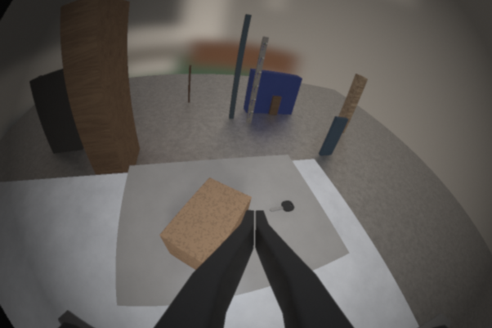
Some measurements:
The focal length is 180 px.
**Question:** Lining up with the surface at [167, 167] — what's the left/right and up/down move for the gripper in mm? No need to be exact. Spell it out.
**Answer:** One hundred eighty-five millimetres to the left and twenty-seven millimetres up.

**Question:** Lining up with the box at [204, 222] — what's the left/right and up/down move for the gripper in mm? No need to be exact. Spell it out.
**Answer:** Sixty-three millimetres to the left and thirty-one millimetres down.

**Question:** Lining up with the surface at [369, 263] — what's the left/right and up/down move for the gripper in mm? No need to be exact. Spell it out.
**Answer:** Two hundred nine millimetres to the right and one hundred forty-seven millimetres down.

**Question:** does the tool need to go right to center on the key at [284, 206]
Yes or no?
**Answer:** Yes.

